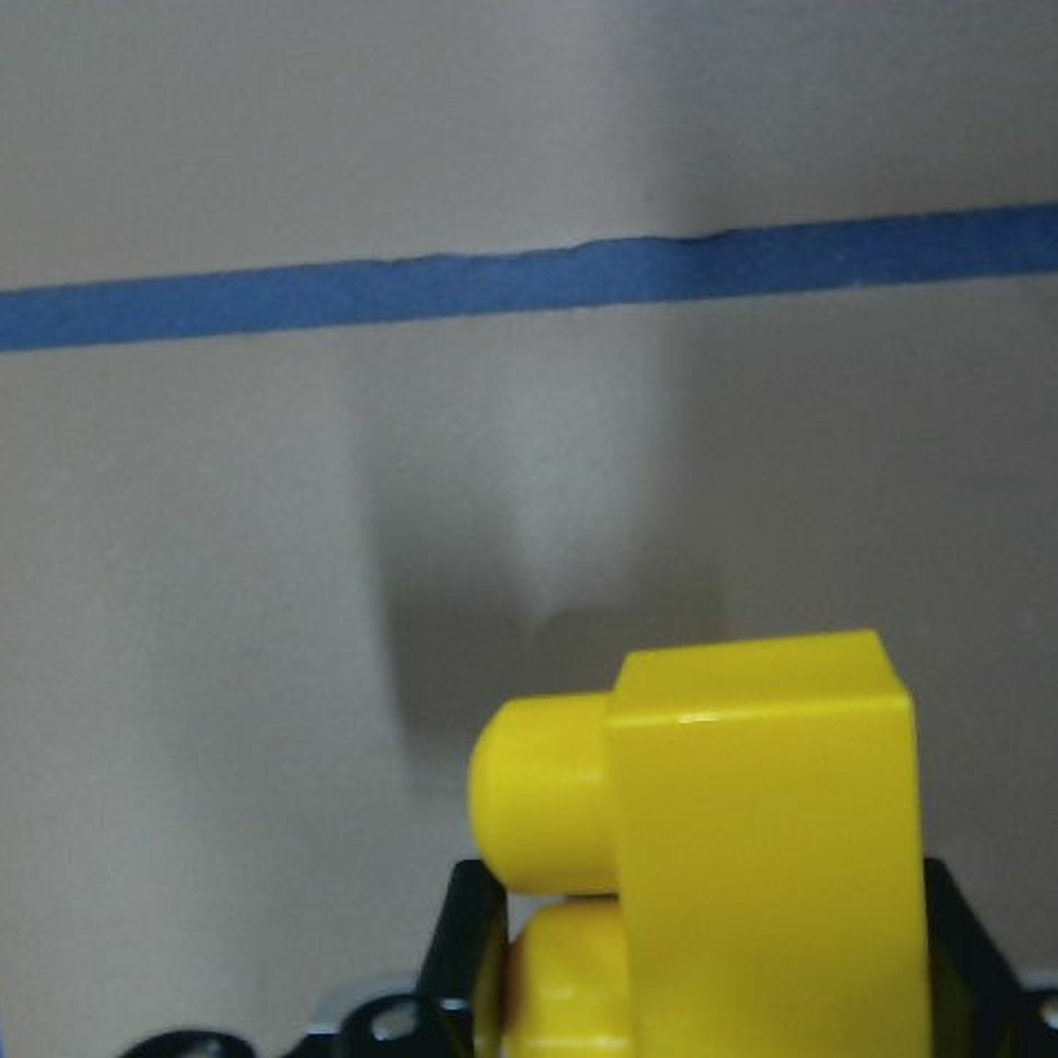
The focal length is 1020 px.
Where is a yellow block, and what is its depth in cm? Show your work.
Location: (732, 792)
Edge pixels: (493, 867), (918, 843)
Apparent size = √((918 - 493)² + (867 - 843)²) = 426 px
Real size ≈ 5.6 cm
Distance = focal length · real size / apparent size = 1020 · 5.6 / 426 = 13.4 cm
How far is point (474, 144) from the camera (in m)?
0.159
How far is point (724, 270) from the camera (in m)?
0.159
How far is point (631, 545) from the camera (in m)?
0.168
